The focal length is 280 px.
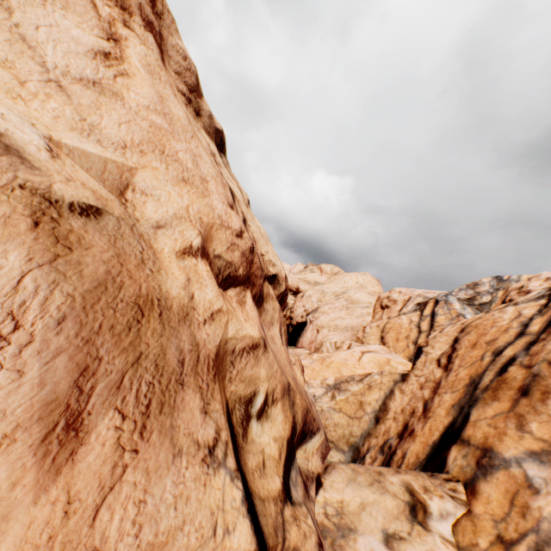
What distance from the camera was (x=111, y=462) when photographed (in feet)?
6.90

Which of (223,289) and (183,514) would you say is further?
(223,289)

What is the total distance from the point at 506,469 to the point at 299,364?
14704 mm

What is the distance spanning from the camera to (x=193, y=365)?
3.20 m

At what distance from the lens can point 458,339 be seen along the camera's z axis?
14039 mm

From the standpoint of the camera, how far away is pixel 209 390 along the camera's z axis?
3342mm

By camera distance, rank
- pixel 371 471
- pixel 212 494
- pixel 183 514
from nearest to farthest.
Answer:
pixel 183 514 < pixel 212 494 < pixel 371 471

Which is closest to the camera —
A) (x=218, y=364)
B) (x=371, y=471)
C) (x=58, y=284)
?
(x=58, y=284)

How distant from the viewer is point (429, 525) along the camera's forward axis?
21.6 ft

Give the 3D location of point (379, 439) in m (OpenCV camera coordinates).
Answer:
(5.14, 8.12, 13.64)

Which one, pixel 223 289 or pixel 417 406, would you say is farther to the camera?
pixel 417 406

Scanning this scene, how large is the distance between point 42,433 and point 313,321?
116 feet

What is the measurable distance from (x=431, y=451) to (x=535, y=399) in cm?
376

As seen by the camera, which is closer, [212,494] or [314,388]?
[212,494]

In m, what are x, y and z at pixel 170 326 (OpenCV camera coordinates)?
(-1.16, 0.57, 3.04)

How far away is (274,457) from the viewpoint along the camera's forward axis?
14.8 feet

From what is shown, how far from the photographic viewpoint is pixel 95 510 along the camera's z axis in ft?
6.37

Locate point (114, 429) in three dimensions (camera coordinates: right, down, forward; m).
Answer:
(-1.28, 1.22, 2.19)

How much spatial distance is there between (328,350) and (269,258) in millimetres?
22282

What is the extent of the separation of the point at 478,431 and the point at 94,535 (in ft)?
32.5

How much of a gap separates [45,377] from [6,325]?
407 mm

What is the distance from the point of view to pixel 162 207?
391cm

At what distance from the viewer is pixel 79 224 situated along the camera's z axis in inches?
92.7
